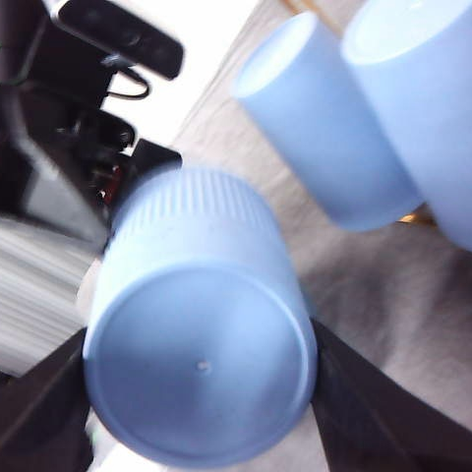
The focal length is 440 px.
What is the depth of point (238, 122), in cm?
63.2
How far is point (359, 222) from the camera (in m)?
0.27
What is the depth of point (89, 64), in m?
0.21
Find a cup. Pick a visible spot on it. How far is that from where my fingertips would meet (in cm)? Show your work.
Where the fingertips would meet: pixel (202, 341), depth ≈ 12.3 cm
Cup: pixel (296, 88), depth ≈ 21.7 cm
Forward = object depth − fingertip depth = 21.7 − 12.3 = 9.4 cm
Right of the fingertips ≈ 4.7 cm
Down from the fingertips ≈ -10.1 cm
Straight-line distance = √(forward² + right² + down²) = √(9.4² + 4.7² + (-10.1)²) = 14.6 cm
